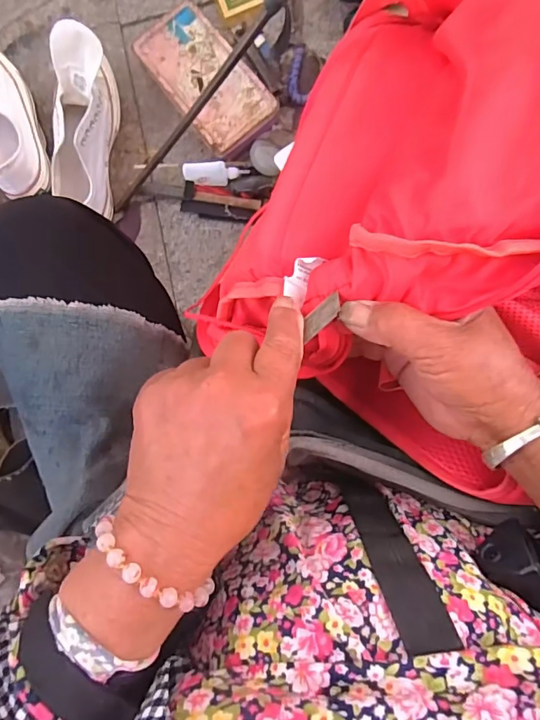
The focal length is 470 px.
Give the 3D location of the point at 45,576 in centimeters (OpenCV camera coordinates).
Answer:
(-12.3, 11.9, 26.0)

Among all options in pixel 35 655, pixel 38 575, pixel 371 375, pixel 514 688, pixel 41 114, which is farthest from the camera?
pixel 41 114

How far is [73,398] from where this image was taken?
1.037 feet

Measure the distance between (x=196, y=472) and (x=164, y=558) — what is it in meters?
0.041

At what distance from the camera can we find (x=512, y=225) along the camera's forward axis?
0.228m

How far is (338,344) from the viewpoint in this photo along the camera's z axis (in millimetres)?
276

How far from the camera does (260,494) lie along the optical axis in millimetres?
219

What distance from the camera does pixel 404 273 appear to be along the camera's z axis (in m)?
0.246

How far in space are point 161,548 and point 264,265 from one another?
6.50 inches

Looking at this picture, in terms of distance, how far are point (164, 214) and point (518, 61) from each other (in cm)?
57.6

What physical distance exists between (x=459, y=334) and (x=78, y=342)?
23.9 centimetres

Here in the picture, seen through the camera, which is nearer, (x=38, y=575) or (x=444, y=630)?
(x=444, y=630)

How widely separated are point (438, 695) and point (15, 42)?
96.2 cm

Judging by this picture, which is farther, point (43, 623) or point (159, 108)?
point (159, 108)

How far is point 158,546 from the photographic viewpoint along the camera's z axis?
0.212 metres

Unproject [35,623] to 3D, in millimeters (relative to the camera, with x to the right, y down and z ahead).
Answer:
(-110, 123, 222)

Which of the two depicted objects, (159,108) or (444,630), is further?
(159,108)

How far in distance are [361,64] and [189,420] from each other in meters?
0.266

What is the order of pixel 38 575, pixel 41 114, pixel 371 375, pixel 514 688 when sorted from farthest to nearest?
pixel 41 114 > pixel 371 375 > pixel 38 575 > pixel 514 688

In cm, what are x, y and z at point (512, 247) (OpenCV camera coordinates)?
(11.3, -5.3, 22.3)

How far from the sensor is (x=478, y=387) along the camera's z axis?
0.238 m

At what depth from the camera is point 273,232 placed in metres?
0.283

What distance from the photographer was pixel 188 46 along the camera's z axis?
0.680 meters
